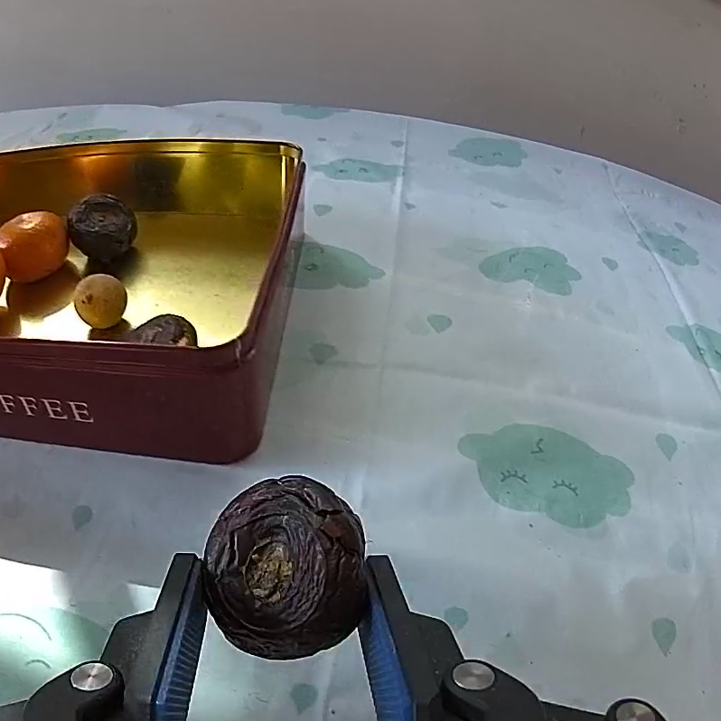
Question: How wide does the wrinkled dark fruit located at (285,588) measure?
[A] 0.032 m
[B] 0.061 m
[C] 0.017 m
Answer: A

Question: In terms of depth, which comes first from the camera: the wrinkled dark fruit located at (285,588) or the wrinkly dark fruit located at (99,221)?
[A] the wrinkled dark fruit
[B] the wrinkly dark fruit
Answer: A

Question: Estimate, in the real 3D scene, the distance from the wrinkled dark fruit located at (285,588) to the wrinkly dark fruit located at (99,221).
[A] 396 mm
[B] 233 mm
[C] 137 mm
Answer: B

